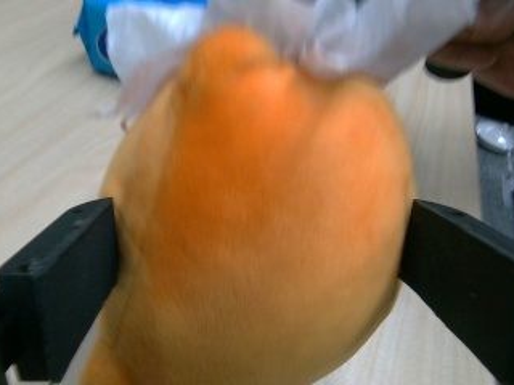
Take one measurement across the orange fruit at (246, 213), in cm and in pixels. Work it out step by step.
Actual size ≈ 7.4 cm
Edges: (112, 200), (403, 230)
Size in pixels = √((403 - 112)² + (230 - 200)²) = 293 px
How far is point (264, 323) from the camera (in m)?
0.074
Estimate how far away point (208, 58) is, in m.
0.074
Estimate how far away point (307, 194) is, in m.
0.077
